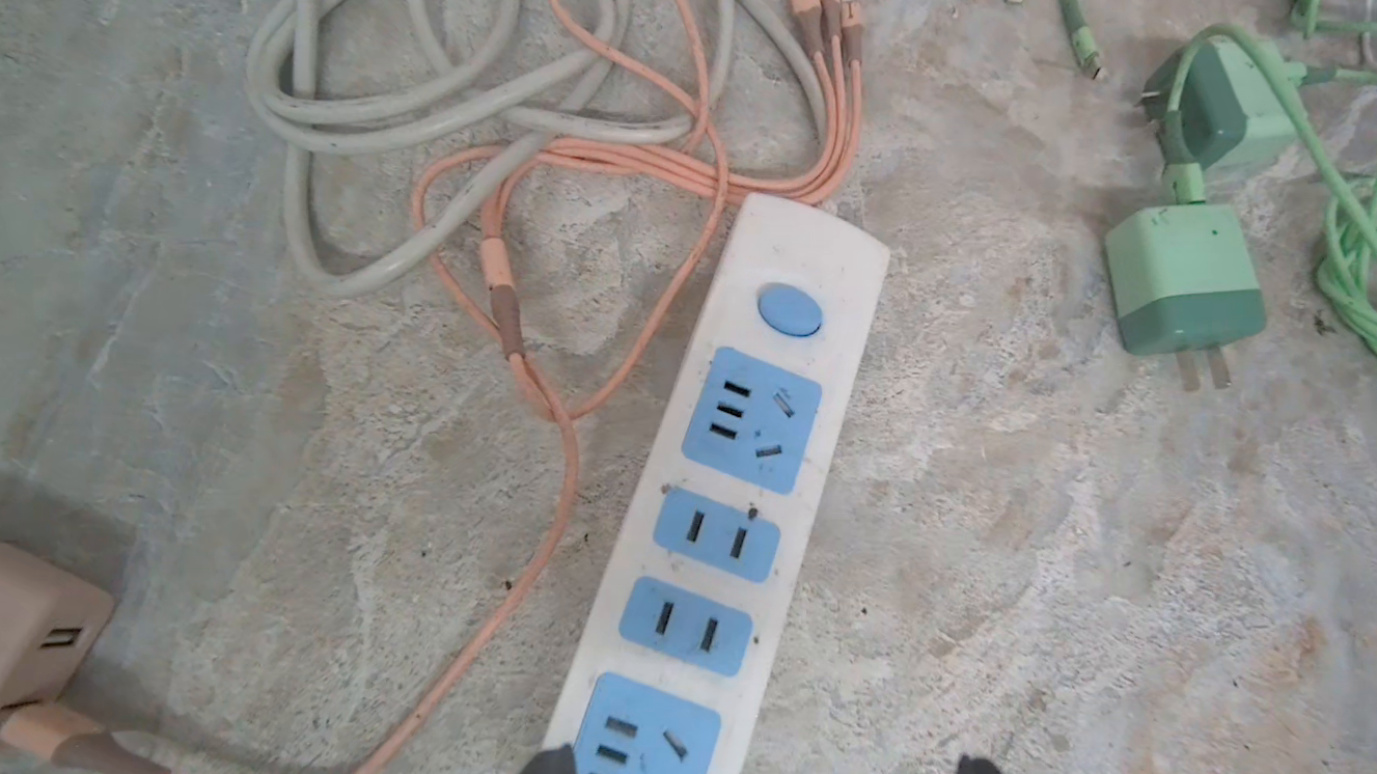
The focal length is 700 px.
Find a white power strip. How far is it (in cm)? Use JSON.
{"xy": [668, 674], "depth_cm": 18.3}
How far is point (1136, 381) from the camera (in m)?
0.260
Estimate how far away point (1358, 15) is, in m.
0.328
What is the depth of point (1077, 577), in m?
0.236
